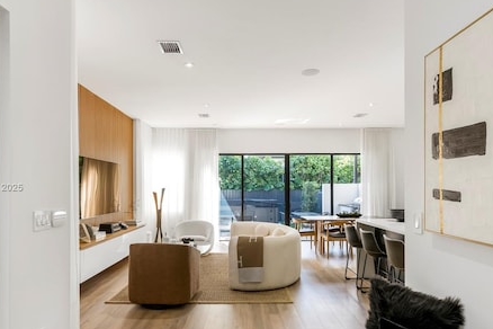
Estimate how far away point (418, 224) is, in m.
1.88
